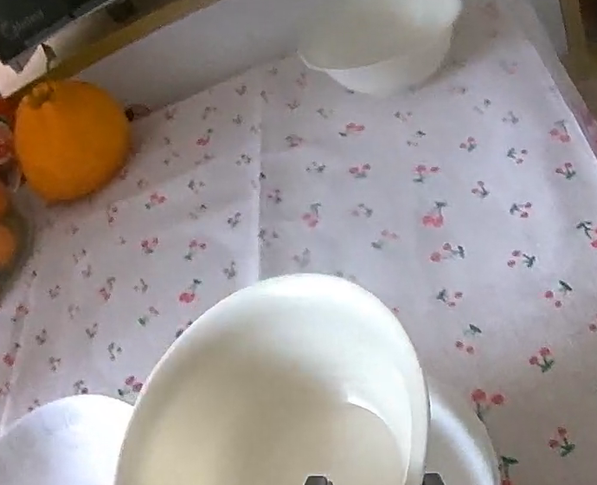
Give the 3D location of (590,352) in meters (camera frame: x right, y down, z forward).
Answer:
(0.126, 0.046, 0.258)

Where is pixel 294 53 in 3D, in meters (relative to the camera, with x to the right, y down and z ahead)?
(-0.006, -0.164, 0.545)

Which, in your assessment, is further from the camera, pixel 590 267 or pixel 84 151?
pixel 84 151

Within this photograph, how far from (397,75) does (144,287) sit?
0.714 feet

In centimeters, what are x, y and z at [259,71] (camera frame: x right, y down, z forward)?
(-3.5, -14.8, 54.7)

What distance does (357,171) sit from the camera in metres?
0.405

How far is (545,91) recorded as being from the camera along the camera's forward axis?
0.376m

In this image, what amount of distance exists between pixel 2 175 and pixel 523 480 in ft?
1.679

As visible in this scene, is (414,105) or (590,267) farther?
(414,105)

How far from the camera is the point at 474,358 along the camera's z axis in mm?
283

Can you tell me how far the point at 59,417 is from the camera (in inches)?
12.42

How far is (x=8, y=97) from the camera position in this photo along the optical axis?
0.574 metres

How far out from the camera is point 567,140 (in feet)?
1.125

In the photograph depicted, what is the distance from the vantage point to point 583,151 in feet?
1.090

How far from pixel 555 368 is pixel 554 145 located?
14.2cm

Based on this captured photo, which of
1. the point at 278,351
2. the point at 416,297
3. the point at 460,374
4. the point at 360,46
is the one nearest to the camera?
the point at 278,351

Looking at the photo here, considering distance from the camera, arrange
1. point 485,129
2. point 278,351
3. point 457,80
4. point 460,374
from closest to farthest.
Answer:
point 278,351 → point 460,374 → point 485,129 → point 457,80

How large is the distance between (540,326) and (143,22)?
43.1cm

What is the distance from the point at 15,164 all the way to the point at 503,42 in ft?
1.410

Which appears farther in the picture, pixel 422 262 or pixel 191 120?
pixel 191 120

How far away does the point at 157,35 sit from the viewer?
1.801 feet

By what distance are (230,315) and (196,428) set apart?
0.124ft

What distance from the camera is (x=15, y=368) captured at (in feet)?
1.396
